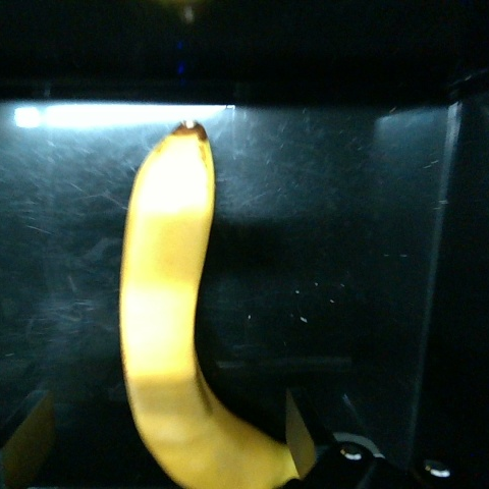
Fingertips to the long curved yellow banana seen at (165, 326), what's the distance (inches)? 1.2 inches.
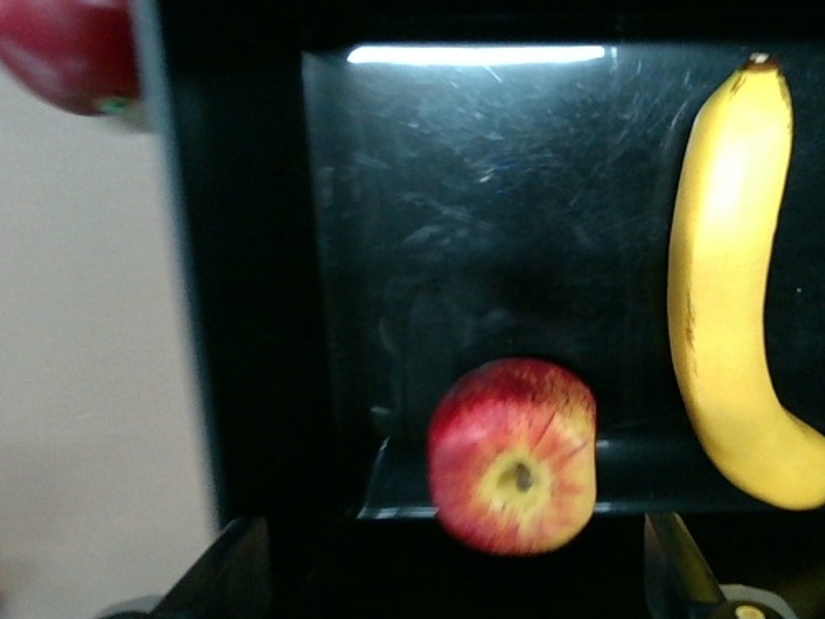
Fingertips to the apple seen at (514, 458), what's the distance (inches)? 2.3 inches.
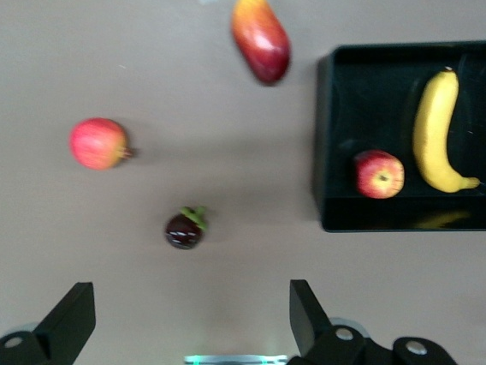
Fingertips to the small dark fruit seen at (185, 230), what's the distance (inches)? 13.8 inches.
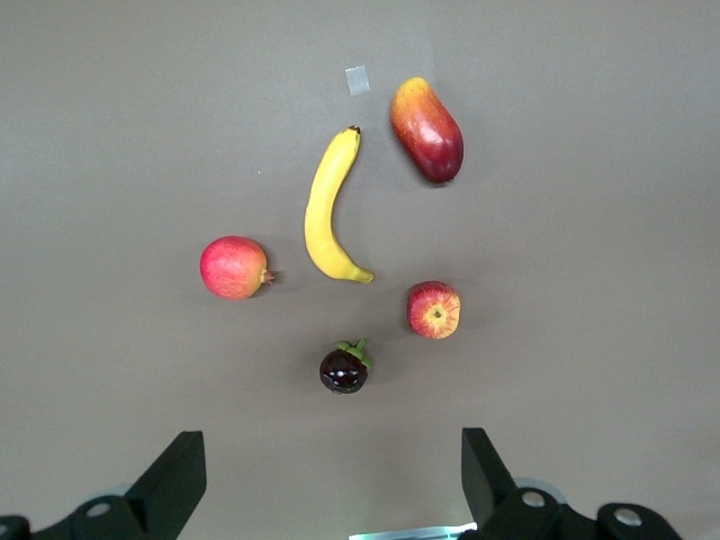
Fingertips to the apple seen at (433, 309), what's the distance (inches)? 14.1 inches.
